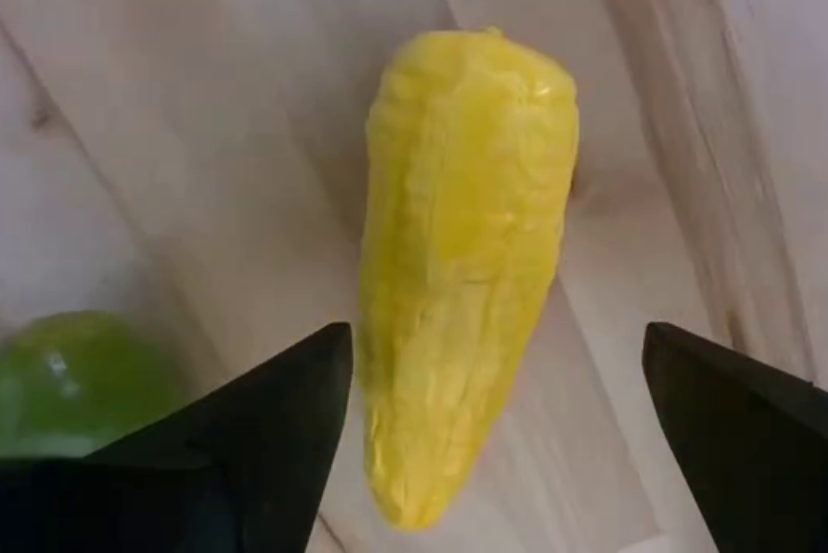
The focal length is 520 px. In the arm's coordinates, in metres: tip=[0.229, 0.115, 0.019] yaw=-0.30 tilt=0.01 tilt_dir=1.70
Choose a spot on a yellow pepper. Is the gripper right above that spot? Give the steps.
Yellow pepper: at (464, 266)
Spot straight below the gripper: (510, 350)
Error right in the image ~ -0.009 m
Error up in the image ~ 0.023 m
Image right, in the arm's axes = (cos(yaw), sin(yaw)) = (cos(-0.30), sin(-0.30)) = (0.955, -0.296)
Image up, in the arm's axes = (-sin(yaw), cos(yaw)) = (0.296, 0.955)
Move = error right * image right + error up * image up = -0.009 * (0.955, -0.296) + 0.023 * (0.296, 0.955) = (-0.002, 0.025) m
Goal = tip + move = (0.229, 0.115) + (-0.002, 0.025) = (0.227, 0.140) m
Distance to move = sqrt((-0.002)**2 + 0.025**2) = 0.025 m
Lined up (within 0.02 m)? 0.025 >= 0.02, so no
